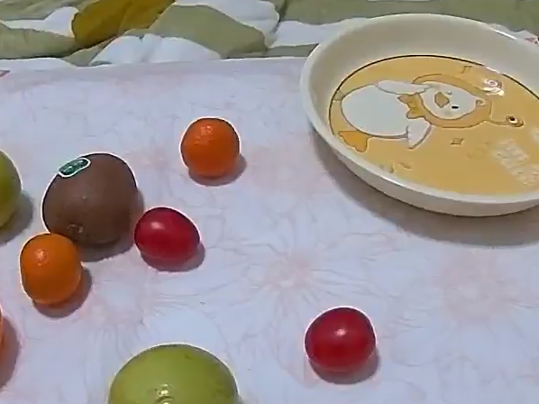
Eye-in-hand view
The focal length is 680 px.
Operator: Rotating the image by a half turn, which half holds the kiwi, left or right?
1) left
2) right
Robot: 2) right
Operator: If the image were rotated a full 360 degrees, which side would the bowl at column 458, row 117 be on, right or left?
1) left
2) right
Robot: 2) right
